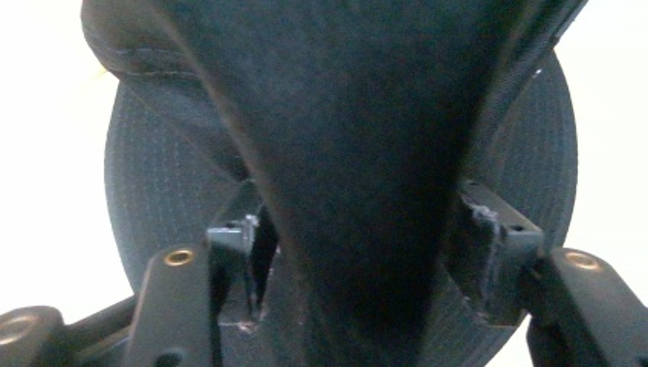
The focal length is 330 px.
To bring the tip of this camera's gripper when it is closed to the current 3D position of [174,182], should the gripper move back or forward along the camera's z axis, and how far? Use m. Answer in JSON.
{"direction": "forward", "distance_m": 0.057}

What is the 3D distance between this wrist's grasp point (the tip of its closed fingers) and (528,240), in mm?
54

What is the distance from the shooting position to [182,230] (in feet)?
0.543

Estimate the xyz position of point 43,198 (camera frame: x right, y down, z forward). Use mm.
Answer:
(-149, 8, 176)

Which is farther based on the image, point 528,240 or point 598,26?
point 598,26

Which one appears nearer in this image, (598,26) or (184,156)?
(184,156)

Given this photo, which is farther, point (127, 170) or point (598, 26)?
point (598, 26)

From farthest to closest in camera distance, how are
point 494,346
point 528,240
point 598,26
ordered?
point 598,26 → point 494,346 → point 528,240

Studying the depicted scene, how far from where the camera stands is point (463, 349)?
16.1 cm

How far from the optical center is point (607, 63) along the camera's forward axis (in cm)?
20.0

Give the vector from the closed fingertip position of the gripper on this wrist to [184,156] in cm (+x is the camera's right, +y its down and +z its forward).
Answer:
(-8.1, -2.0, 5.9)

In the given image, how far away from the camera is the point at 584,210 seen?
0.603 feet

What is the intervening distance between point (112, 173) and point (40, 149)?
48 millimetres

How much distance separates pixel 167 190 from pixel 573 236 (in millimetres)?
219

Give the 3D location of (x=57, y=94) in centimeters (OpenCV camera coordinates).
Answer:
(-15.0, -5.0, 18.6)

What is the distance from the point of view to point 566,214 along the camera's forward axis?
17.5cm

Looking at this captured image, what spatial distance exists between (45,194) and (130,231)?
0.056 metres

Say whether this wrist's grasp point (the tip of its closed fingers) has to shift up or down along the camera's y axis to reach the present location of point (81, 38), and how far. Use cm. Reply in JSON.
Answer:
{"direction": "up", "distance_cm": 9.1}

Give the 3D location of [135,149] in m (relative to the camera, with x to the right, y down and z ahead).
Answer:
(-0.099, -0.018, 0.173)

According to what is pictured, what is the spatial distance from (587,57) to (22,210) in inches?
13.12

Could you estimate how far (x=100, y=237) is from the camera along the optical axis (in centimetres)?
17.3

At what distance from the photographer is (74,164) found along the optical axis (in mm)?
180

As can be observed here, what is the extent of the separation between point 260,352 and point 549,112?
0.201 meters

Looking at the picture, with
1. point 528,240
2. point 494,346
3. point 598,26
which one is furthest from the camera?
point 598,26

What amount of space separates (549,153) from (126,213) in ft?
0.744

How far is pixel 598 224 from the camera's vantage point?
0.183m

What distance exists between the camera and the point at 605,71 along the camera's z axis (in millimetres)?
199
